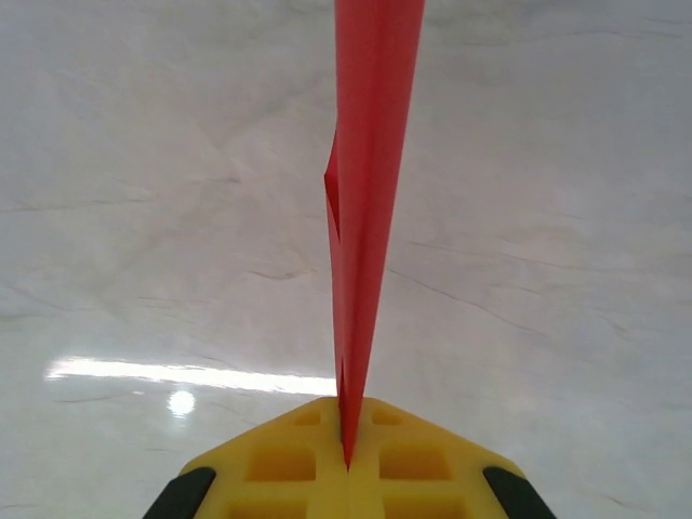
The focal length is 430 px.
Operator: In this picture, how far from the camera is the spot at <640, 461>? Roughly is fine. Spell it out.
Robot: twenty-six centimetres
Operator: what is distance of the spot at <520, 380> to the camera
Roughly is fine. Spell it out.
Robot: twenty-four centimetres
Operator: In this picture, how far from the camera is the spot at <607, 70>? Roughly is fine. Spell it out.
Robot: twenty-one centimetres
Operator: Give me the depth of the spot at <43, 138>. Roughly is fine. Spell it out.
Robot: nineteen centimetres
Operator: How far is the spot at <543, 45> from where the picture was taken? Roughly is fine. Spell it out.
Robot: twenty centimetres
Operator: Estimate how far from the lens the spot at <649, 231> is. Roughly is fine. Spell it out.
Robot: twenty-three centimetres
